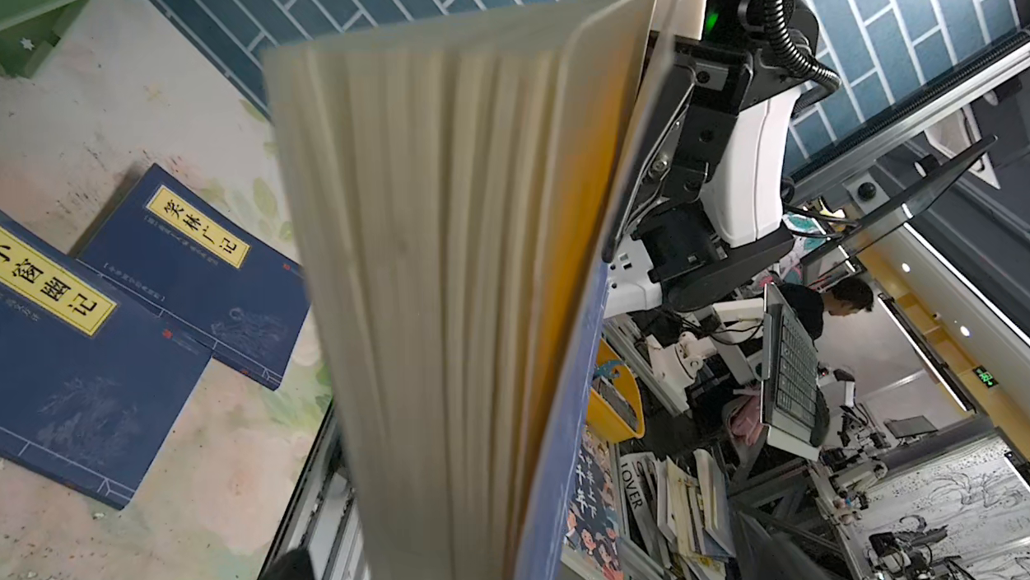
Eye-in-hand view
> If the image were rotated 180 degrees, which side would the book at <167, 247> be on, left or right?
Right.
> Suppose the image is cut down the middle and the two halves trade places. Would the book at <167, 247> then sit in the right-hand half?
Yes.
